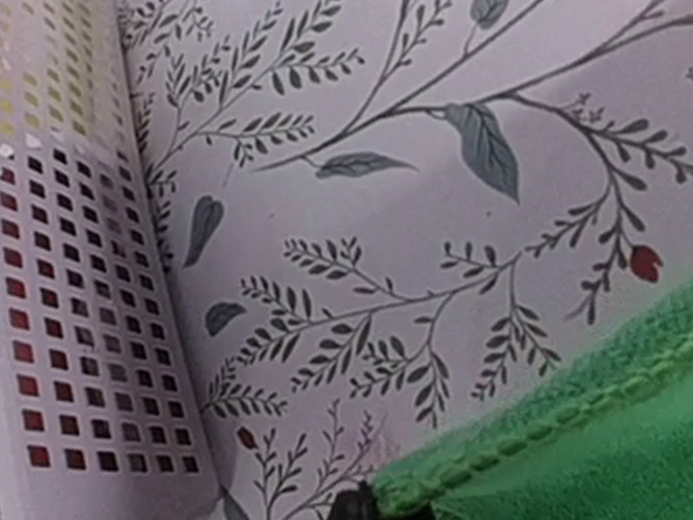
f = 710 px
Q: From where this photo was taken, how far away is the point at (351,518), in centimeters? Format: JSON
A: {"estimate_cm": 8.7}
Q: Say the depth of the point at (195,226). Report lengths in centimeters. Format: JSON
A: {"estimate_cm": 29.1}
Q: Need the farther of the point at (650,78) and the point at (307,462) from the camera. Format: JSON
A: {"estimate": "point at (307,462)"}
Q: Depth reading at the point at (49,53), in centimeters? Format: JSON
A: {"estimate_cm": 27.4}
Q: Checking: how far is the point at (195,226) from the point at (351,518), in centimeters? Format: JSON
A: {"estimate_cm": 21.9}
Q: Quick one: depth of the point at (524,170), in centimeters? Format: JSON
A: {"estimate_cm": 19.9}
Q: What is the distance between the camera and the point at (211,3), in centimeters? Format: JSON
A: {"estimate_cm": 30.8}
